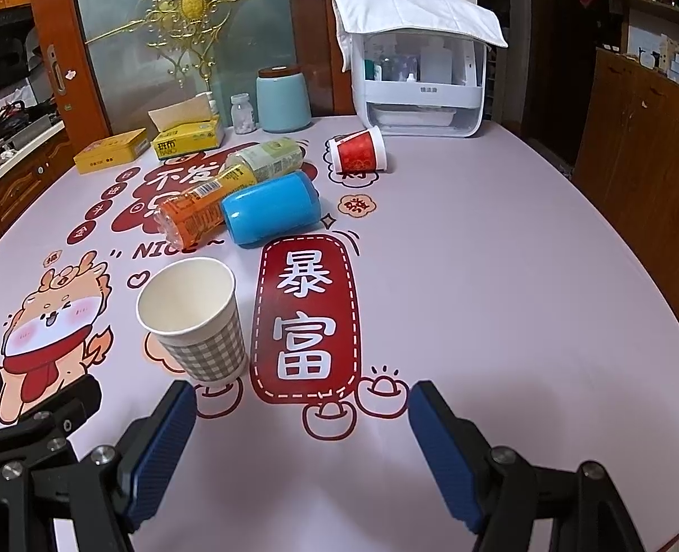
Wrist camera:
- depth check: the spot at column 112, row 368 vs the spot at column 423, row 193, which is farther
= spot at column 423, row 193
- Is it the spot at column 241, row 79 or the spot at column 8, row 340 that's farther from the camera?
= spot at column 241, row 79
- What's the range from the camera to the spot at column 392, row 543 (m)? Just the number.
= 0.169
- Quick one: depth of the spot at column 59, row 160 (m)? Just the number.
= 1.328
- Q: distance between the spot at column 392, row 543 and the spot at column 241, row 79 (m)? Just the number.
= 0.876
